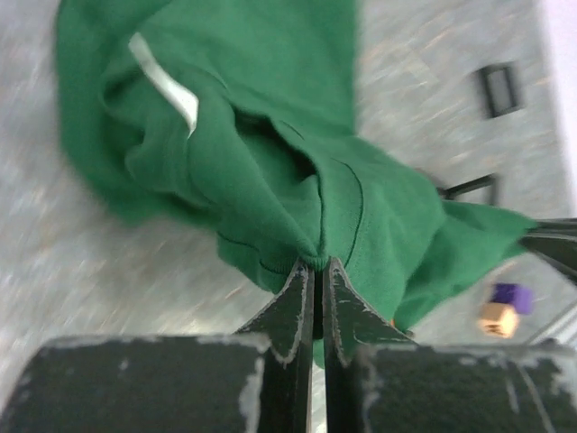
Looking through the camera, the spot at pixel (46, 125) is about 25.1 cm away.
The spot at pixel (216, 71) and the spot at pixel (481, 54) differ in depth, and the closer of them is the spot at pixel (216, 71).
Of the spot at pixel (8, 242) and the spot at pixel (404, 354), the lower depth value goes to the spot at pixel (404, 354).
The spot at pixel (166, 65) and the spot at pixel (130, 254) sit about 12.4 cm from each other.
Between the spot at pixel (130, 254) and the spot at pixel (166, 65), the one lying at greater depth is the spot at pixel (130, 254).
